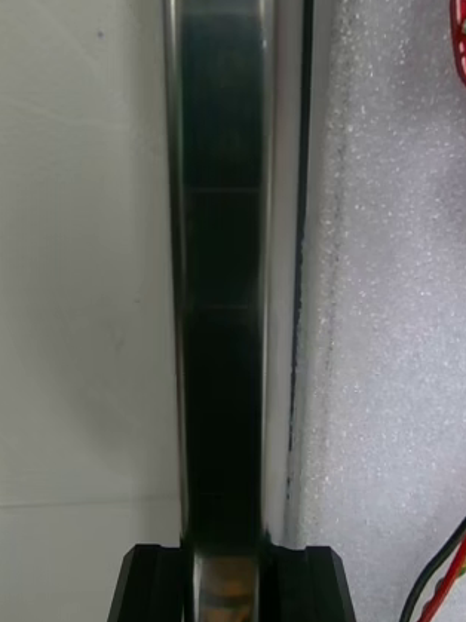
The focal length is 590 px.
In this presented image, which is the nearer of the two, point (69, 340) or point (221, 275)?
point (221, 275)

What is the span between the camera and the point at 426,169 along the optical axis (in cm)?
9.0

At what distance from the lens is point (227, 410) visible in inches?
3.06

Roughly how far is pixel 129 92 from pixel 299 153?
2.8 cm

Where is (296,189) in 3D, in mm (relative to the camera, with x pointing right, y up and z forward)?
(10, 19, 91)

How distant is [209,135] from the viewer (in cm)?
6.4

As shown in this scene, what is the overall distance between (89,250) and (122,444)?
4.0cm

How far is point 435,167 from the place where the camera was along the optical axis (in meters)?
0.089

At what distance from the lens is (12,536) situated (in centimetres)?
12.6

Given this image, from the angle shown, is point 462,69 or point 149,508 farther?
point 149,508

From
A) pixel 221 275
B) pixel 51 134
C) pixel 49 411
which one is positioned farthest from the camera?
pixel 49 411

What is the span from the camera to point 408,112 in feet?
0.282

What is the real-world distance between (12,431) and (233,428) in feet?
0.186

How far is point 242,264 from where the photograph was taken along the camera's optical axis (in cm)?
7.0

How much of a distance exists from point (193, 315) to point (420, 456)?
61 millimetres

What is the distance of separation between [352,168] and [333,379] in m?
0.037

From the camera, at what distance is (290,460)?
11.2 cm

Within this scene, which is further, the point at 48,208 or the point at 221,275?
the point at 48,208

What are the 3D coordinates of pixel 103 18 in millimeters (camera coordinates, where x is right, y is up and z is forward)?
(-19, 43, 84)

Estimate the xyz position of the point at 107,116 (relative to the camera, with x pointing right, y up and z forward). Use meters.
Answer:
(-0.020, 0.030, 0.090)

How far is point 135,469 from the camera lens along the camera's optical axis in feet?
0.388

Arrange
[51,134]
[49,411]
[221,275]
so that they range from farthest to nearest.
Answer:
[49,411], [51,134], [221,275]

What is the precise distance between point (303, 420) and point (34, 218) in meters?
0.059
